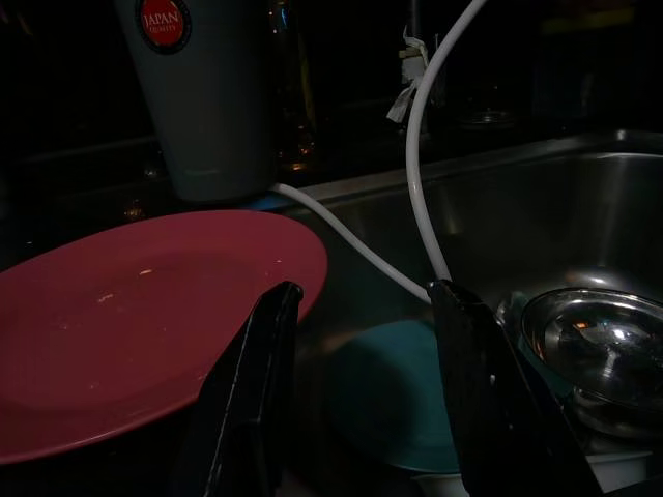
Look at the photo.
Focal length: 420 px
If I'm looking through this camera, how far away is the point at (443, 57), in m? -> Close to 0.379 m.
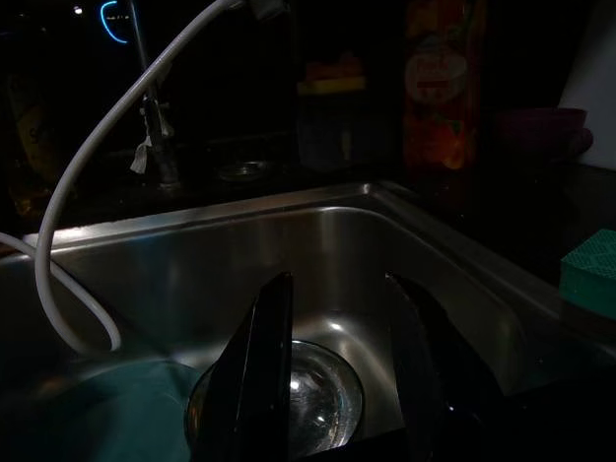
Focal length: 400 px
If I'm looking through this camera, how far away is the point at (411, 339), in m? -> Close to 0.089 m.
